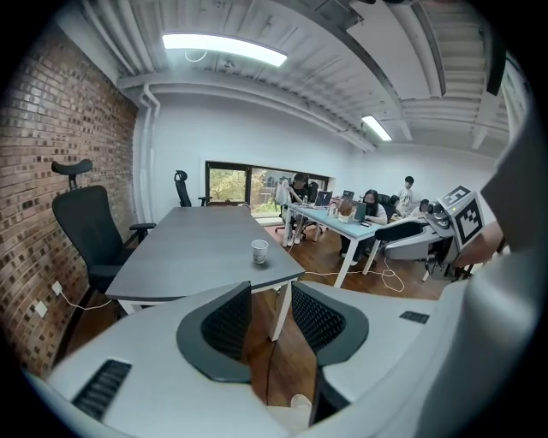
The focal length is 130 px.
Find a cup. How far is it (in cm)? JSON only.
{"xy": [261, 257], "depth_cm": 52.9}
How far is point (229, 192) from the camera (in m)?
2.54
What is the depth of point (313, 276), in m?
1.48
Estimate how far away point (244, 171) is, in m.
2.53
